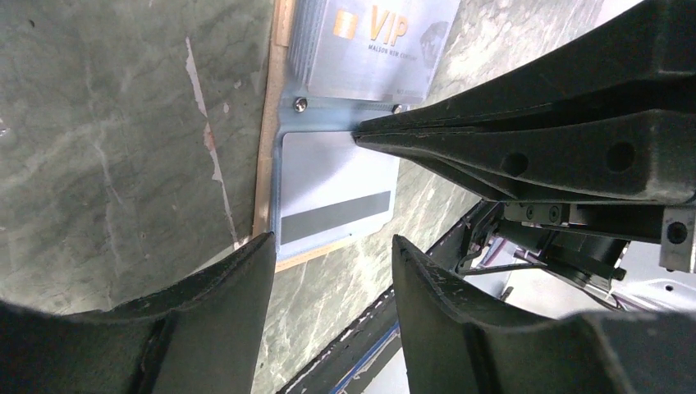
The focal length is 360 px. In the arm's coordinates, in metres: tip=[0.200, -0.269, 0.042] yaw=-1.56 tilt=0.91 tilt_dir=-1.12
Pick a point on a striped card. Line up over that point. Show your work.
Striped card: at (333, 193)
Spot straight below the gripper: (293, 218)
Gap right in the picture ~ 0.026 m
Gap up in the picture ~ 0.003 m
Picture right, in the arm's axes = (cos(yaw), sin(yaw)) = (cos(-1.56), sin(-1.56)) = (0.011, -1.000)
Picture up, in the arm's axes = (-sin(yaw), cos(yaw)) = (1.000, 0.011)
Move = gap right * picture right + gap up * picture up = 0.026 * (0.011, -1.000) + 0.003 * (1.000, 0.011) = (0.003, -0.026) m
Target = tip + move = (0.200, -0.269) + (0.003, -0.026) = (0.203, -0.295) m
Length of the move = sqrt(0.003**2 + (-0.026)**2) = 0.026 m
Lined up before moving (within 0.02 m)? 0.026 >= 0.02, so no
